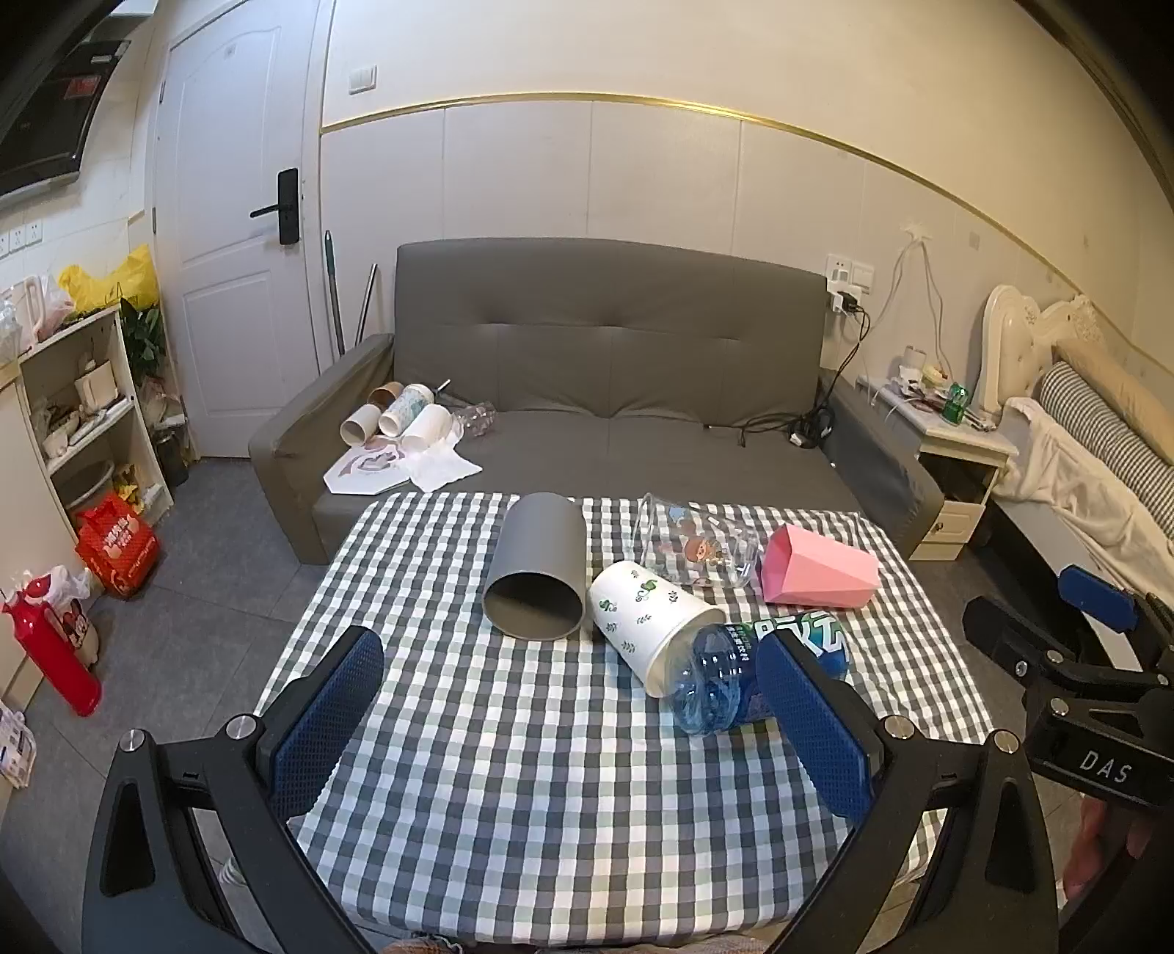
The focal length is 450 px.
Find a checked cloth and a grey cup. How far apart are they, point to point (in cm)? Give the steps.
Checked cloth: at (515, 793), depth: about 22.2 cm
Grey cup: at (515, 601), depth: about 34.1 cm
Difference in the image plane: about 9.4 cm
Depth difference = 34.1 - 22.2 = 11.9 cm
Distance = sqrt(difference in the image plane^2 + depth difference^2) = sqrt(9.4^2 + 11.9^2) = 15.2 cm
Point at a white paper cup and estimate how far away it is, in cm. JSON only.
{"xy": [360, 425], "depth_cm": 95.9}
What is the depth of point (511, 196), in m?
0.992
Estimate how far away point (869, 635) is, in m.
0.320
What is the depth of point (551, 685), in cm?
29.0
